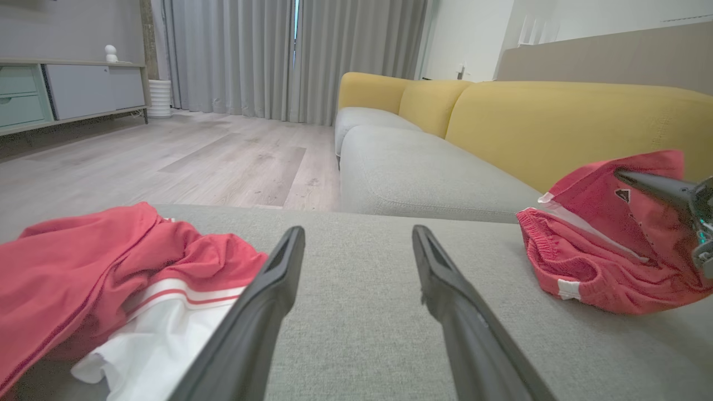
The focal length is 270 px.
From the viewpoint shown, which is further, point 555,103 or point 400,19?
point 400,19

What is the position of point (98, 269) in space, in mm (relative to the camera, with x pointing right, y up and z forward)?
(-171, -36, 172)

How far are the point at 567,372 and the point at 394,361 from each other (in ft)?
0.462

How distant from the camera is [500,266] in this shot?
331mm

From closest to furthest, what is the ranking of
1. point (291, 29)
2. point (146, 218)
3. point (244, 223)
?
point (146, 218) → point (244, 223) → point (291, 29)

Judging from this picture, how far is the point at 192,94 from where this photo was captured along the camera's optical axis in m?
3.227

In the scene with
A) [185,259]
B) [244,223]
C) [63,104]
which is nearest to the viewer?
[185,259]

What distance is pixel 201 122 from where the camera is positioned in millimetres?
2697

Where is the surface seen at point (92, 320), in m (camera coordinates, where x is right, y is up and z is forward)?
(-0.161, -0.065, 0.158)

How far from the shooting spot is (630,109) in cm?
63.6

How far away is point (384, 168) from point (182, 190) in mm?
1026

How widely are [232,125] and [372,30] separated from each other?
1.956m

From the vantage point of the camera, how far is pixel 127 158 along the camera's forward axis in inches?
61.38

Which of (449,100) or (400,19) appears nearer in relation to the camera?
(449,100)

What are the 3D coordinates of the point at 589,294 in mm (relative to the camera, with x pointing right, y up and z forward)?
(223, -78, 256)

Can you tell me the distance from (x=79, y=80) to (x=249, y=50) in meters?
1.902

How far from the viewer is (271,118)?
345.6 centimetres

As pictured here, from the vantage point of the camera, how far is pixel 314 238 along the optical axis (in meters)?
0.346

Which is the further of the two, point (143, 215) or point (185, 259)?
point (143, 215)

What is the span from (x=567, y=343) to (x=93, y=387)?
357 mm

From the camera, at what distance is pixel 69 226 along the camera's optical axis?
0.205 meters

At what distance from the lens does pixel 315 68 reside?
326.9 centimetres

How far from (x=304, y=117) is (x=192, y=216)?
3381 millimetres
